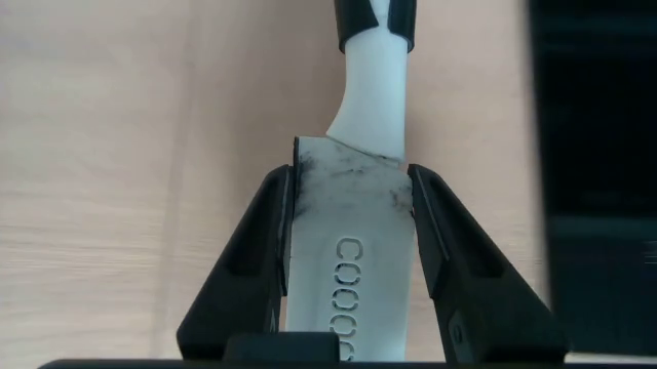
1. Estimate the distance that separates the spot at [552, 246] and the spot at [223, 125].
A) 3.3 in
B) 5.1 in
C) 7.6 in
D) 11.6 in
C
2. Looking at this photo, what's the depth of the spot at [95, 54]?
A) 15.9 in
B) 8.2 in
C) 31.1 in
B
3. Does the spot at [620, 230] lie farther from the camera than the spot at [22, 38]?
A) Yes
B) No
B
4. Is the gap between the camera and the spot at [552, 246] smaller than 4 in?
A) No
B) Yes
A
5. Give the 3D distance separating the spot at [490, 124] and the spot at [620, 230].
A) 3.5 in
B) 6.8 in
A
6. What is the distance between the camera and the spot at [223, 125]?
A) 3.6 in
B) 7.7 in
B
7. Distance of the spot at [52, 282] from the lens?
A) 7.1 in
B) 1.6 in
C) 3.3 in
A
